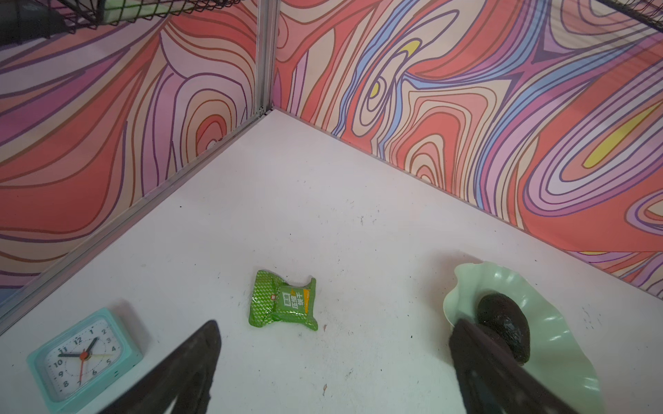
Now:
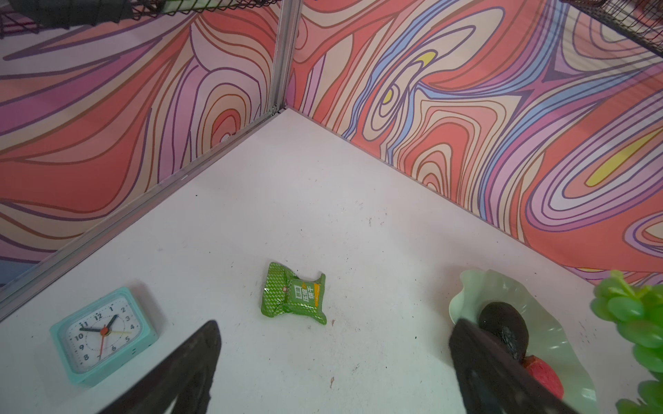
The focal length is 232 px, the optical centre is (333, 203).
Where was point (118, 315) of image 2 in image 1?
[99, 337]
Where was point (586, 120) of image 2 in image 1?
[579, 100]
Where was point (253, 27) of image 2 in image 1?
[230, 29]
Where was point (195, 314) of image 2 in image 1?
[181, 329]
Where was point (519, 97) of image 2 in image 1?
[509, 81]
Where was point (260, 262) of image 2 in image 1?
[248, 271]
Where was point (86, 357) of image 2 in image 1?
[66, 384]
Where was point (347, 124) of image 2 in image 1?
[336, 121]
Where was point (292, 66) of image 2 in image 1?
[275, 66]
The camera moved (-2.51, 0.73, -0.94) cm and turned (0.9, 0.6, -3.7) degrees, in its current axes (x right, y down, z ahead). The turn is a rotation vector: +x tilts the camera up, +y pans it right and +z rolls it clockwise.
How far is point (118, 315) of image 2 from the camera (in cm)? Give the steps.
Same point in image 1: (99, 337)
Lens distortion: small, but non-square pixels can throw off triangulation
Depth by eye ≈ 23.3 cm
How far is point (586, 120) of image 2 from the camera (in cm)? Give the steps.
Same point in image 1: (579, 100)
Lens distortion: small
With the camera's turn undone = (579, 100) rotated by (-0.9, -0.6, 3.7) degrees = (578, 121)
Shift in x = 578 − 586 = -8 px, too small to triangulate
Depth by eye ≈ 45.8 cm
